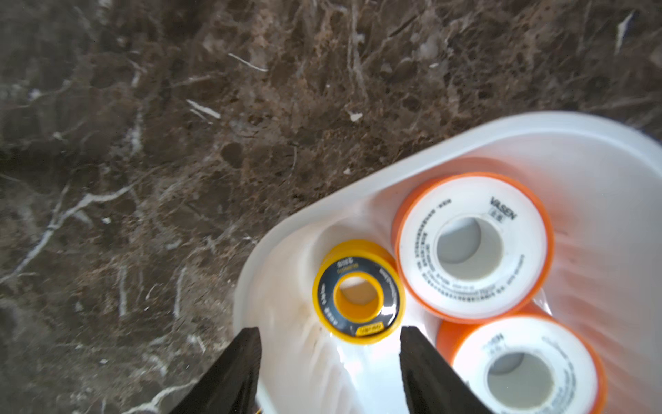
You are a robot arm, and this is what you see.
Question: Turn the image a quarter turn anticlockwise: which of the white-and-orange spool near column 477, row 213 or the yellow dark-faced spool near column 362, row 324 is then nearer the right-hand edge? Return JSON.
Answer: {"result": "the yellow dark-faced spool"}

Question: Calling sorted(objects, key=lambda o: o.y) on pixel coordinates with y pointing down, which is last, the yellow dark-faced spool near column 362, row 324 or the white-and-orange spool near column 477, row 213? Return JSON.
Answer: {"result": "the yellow dark-faced spool"}

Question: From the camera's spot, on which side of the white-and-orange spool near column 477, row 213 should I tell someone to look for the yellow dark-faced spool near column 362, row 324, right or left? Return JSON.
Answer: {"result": "left"}

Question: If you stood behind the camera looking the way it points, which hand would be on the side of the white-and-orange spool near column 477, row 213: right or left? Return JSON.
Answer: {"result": "right"}

